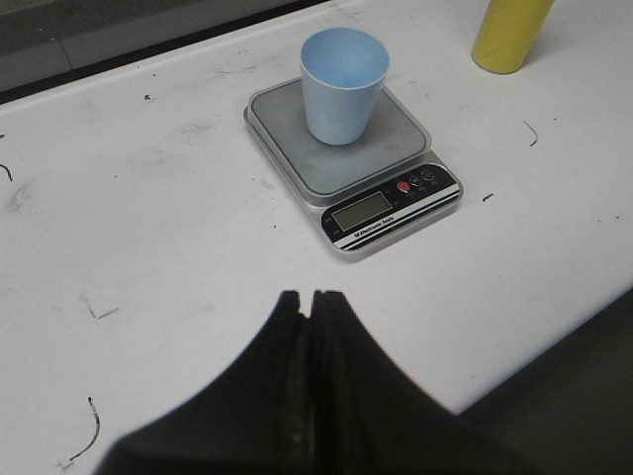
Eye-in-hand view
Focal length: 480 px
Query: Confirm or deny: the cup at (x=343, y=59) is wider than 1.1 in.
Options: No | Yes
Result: Yes
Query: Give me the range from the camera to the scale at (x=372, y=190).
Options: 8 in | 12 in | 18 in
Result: 18 in
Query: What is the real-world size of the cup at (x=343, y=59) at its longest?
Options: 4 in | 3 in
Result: 4 in
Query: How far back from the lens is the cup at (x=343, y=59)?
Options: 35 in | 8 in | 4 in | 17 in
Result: 17 in
